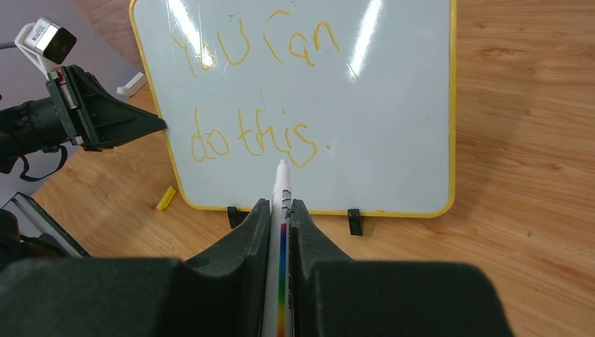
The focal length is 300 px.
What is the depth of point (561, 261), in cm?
27.6
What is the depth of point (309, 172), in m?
0.346
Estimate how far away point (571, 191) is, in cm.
30.5
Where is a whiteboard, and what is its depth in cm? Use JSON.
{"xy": [309, 82], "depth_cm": 31.0}
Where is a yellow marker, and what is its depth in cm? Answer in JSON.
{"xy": [170, 192], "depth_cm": 49.3}
